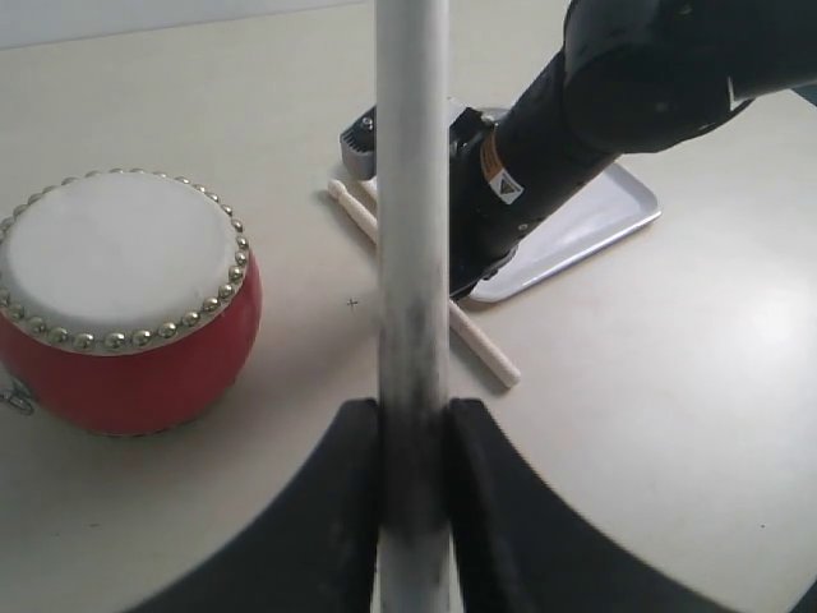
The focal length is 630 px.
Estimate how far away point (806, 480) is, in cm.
43.8
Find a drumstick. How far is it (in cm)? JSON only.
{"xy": [492, 356], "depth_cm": 44.8}
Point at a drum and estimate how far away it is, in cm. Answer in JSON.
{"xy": [132, 284], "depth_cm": 30.6}
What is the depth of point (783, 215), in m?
0.64
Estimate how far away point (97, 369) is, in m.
0.30
